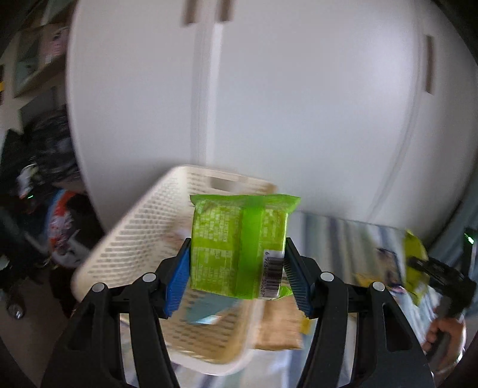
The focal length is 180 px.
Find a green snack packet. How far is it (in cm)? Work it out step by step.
Location: (238, 244)
Edge pixels: (191, 246), (284, 246)
Span in pixels = 284 - 191 = 93 px
Physical span ≈ 5.1 cm
Depth = focal length * physical span / span in pixels = 180 * 5.1 / 93 = 9.9 cm
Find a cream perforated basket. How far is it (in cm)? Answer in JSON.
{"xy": [133, 249], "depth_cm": 23.5}
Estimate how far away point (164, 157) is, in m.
0.39
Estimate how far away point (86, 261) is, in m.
0.15
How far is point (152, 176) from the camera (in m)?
0.42
